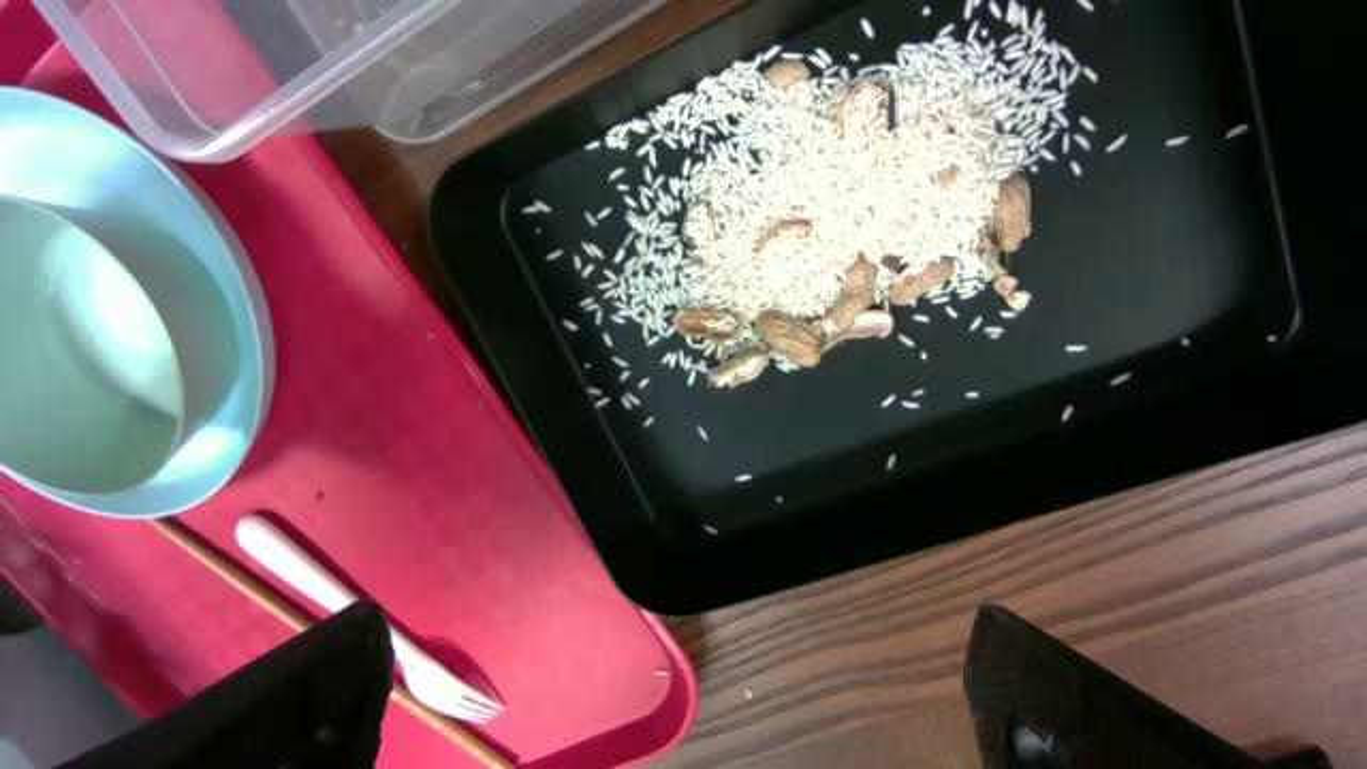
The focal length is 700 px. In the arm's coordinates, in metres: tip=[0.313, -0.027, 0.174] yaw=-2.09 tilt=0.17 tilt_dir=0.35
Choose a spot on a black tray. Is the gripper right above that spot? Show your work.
Black tray: pixel (1207, 310)
Spot straight below the gripper: (739, 327)
Offset right in the picture: about 0.163 m
Offset up in the picture: about 0.011 m
Picture right, in the arm's axes = (cos(yaw), sin(yaw)) = (cos(-2.09), sin(-2.09)) = (-0.496, -0.868)
Picture up, in the arm's axes = (-sin(yaw), cos(yaw)) = (0.868, -0.496)
Move = offset right * picture right + offset up * picture up = 0.163 * (-0.496, -0.868) + 0.011 * (0.868, -0.496) = (-0.071, -0.147) m
Target = tip + move = (0.313, -0.027) + (-0.071, -0.147) = (0.242, -0.174) m
Length of the move = sqrt((-0.071)^2 + (-0.147)^2) = 0.163 m
Lined up (within 0.02 m)? 0.163 >= 0.02, so no
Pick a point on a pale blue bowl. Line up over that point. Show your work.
Pale blue bowl: pixel (77, 167)
Spot straight below the gripper: (739, 327)
Offset right in the picture: about -0.264 m
Offset up in the picture: about 0.057 m
Picture right, in the arm's axes = (cos(yaw), sin(yaw)) = (cos(-2.09), sin(-2.09)) = (-0.496, -0.868)
Picture up, in the arm's axes = (-sin(yaw), cos(yaw)) = (0.868, -0.496)
Move = offset right * picture right + offset up * picture up = -0.264 * (-0.496, -0.868) + 0.057 * (0.868, -0.496) = (0.180, 0.201) m
Target = tip + move = (0.313, -0.027) + (0.180, 0.201) = (0.493, 0.174) m
Length of the move = sqrt(0.180^2 + 0.201^2) = 0.270 m
Already lined up (within 0.02 m)? 0.270 >= 0.02, so no
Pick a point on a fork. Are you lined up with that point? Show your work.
Fork: pixel (449, 695)
Spot straight below the gripper: (739, 327)
Offset right in the picture: about -0.138 m
Offset up in the picture: about -0.192 m
Picture right, in the arm's axes = (cos(yaw), sin(yaw)) = (cos(-2.09), sin(-2.09)) = (-0.496, -0.868)
Picture up, in the arm's axes = (-sin(yaw), cos(yaw)) = (0.868, -0.496)
Move = offset right * picture right + offset up * picture up = -0.138 * (-0.496, -0.868) + (-0.192) * (0.868, -0.496) = (-0.098, 0.215) m
Target = tip + move = (0.313, -0.027) + (-0.098, 0.215) = (0.215, 0.188) m
Length of the move = sqrt((-0.098)^2 + 0.215^2) = 0.236 m
Lined up (within 0.02 m)? 0.236 >= 0.02, so no
